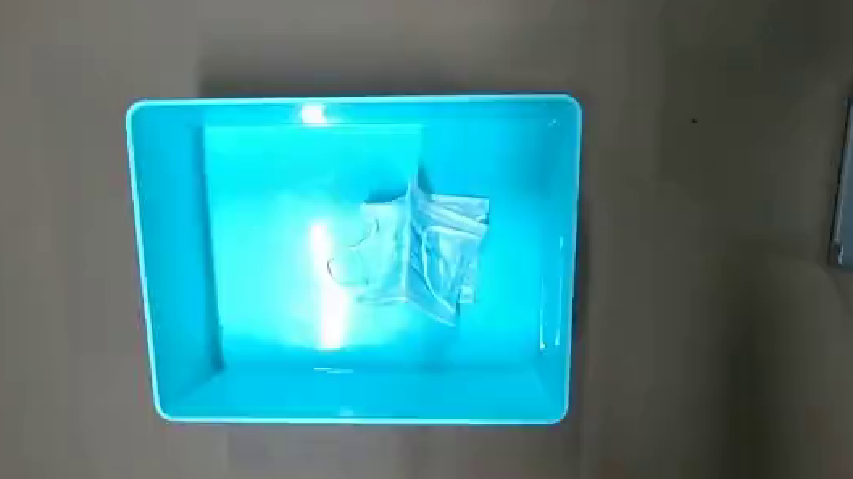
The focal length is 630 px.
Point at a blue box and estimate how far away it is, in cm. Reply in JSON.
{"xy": [371, 415], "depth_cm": 48.6}
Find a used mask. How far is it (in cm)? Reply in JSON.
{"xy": [426, 247], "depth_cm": 53.6}
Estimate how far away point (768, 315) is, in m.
0.554
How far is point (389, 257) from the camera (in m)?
0.548
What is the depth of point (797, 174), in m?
0.527
